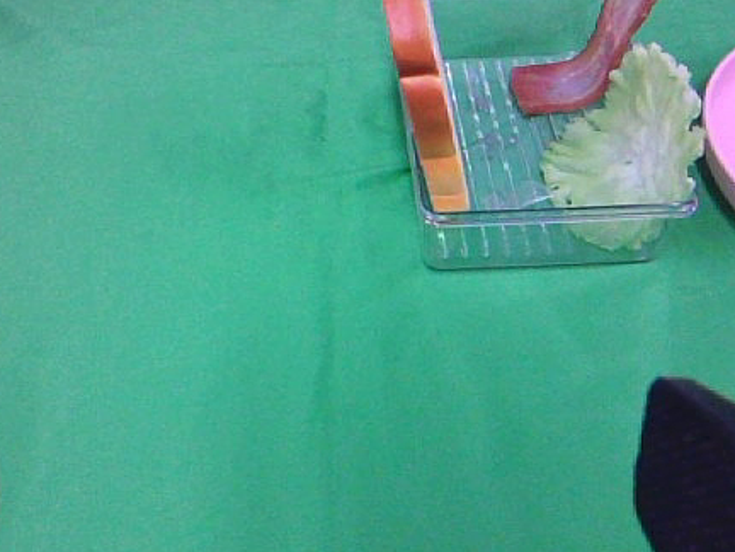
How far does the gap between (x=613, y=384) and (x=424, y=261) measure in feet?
0.358

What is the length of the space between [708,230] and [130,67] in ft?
1.195

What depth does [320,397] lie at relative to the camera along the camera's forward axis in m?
0.398

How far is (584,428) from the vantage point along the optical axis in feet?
1.293

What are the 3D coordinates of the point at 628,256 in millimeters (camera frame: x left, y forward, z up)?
(-134, 445, 11)

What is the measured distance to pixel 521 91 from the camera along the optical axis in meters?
0.525

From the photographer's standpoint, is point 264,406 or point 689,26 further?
point 689,26

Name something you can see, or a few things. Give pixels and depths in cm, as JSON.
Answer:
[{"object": "bacon strip", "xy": [591, 57], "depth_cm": 52.4}]

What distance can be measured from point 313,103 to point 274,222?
101mm

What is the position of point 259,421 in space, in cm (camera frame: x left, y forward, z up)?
(5.0, 39.0, -6.7)

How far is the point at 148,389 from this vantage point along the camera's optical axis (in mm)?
398

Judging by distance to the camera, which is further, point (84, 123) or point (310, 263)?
point (84, 123)

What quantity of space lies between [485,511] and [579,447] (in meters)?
0.054

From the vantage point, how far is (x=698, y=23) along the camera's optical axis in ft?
1.890

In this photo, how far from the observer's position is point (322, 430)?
15.31 inches

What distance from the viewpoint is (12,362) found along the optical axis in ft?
1.327

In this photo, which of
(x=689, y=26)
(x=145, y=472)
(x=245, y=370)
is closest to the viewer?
(x=145, y=472)

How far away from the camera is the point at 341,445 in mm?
385
